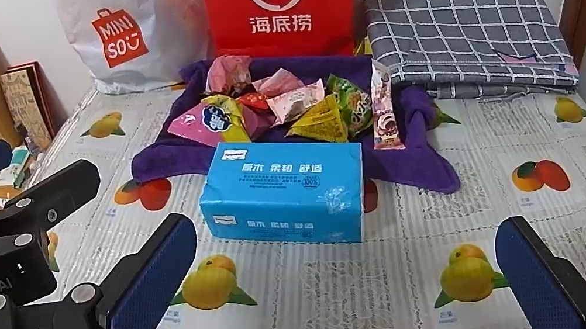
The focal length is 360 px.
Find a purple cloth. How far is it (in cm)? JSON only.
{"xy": [171, 156], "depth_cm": 39.9}
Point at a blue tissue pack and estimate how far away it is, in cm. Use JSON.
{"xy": [266, 190], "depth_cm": 32.2}
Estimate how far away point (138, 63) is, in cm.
51.6
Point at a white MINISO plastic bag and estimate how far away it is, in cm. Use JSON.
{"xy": [129, 13], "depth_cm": 46.1}
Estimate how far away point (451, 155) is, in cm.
43.2
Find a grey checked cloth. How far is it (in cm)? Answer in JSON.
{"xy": [464, 40], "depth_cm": 55.2}
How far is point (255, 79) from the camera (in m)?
0.56
